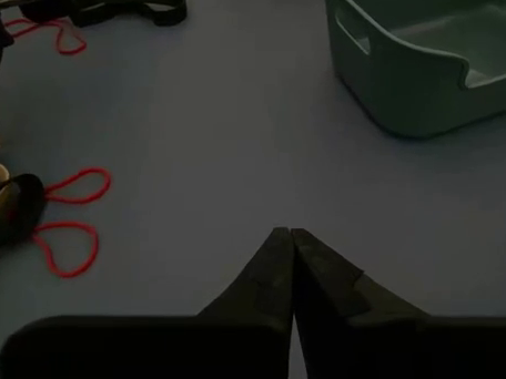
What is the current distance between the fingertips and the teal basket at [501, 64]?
276 mm
